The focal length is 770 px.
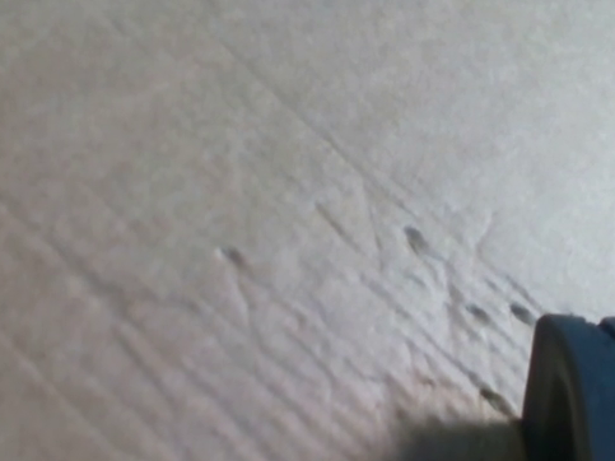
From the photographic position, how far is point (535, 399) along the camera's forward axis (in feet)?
0.371

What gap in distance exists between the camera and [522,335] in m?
0.139

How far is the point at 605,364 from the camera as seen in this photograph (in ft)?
0.340

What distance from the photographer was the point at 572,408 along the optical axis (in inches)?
3.62

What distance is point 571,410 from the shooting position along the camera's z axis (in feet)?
0.305

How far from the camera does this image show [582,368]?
0.330 feet

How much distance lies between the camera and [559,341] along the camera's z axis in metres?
0.108

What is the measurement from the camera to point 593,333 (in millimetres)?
113

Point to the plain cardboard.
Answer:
(206, 163)
